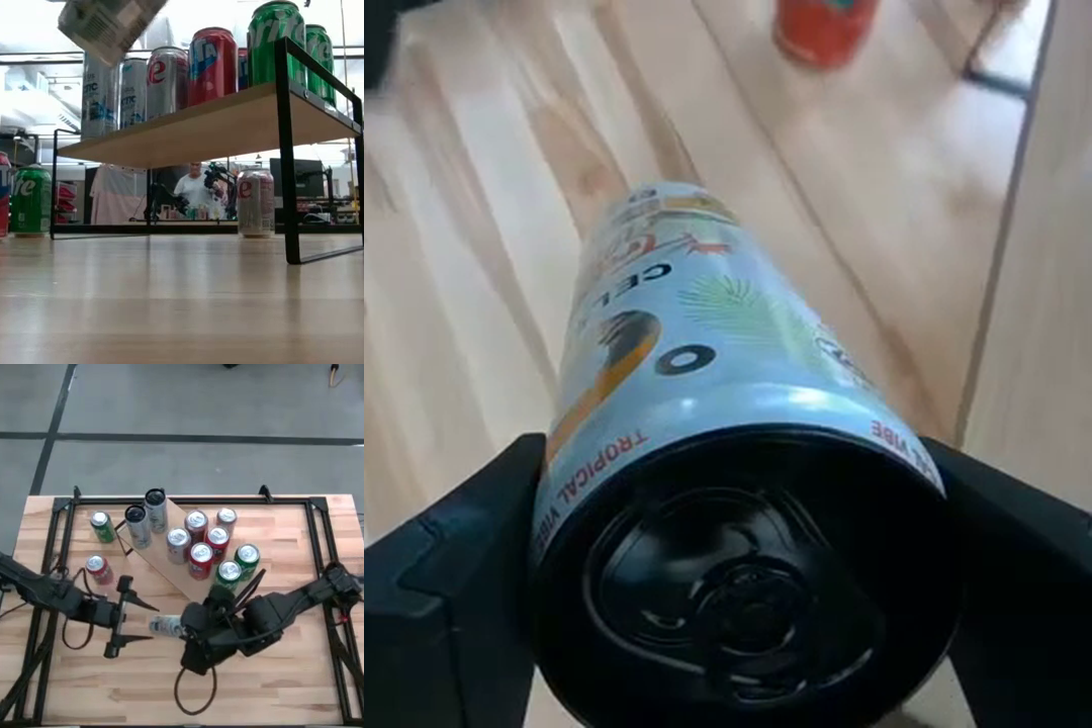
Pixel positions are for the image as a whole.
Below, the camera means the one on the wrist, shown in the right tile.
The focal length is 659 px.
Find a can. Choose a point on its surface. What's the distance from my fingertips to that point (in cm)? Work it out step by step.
Where the fingertips would meet: at (751, 468), depth ≈ 10.9 cm
Can: at (722, 433), depth ≈ 7.3 cm
Ahead = object depth − fingertip depth = 7.3 − 10.9 = -3.6 cm
Right of the fingertips ≈ -0.7 cm
Down from the fingertips ≈ -1.0 cm
Total distance = √(ahead² + right² + down²) = √((-3.6)² + (-0.7)² + (-1.0)²) = 3.8 cm
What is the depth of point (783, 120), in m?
0.437
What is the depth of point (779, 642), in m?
0.081
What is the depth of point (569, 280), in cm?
39.9
